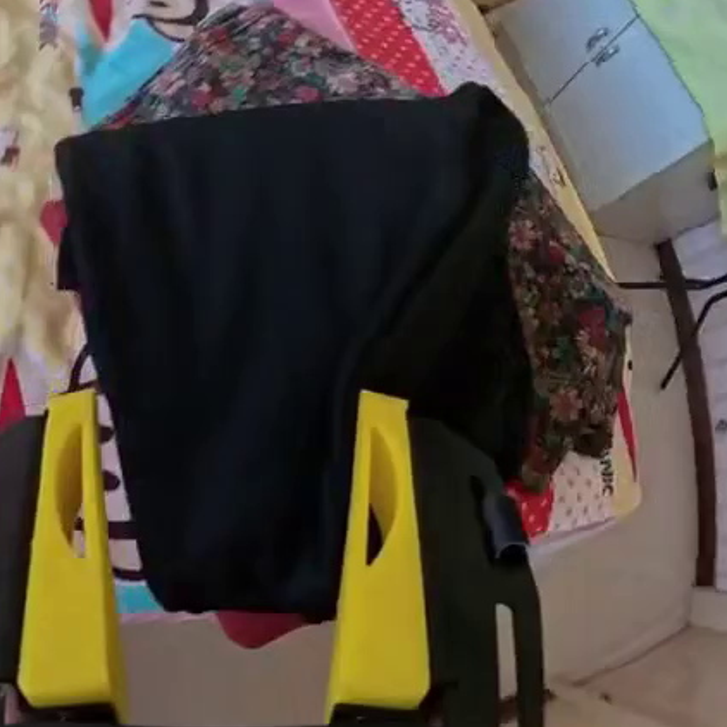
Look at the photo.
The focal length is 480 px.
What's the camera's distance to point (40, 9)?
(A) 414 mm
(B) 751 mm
A
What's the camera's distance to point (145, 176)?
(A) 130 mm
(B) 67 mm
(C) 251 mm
C
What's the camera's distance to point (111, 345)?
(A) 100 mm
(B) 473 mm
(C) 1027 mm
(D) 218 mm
D
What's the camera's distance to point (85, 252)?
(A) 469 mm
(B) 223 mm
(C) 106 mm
B
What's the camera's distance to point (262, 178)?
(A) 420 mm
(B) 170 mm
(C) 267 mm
C
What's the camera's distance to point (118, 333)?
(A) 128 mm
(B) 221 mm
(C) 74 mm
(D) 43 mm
B
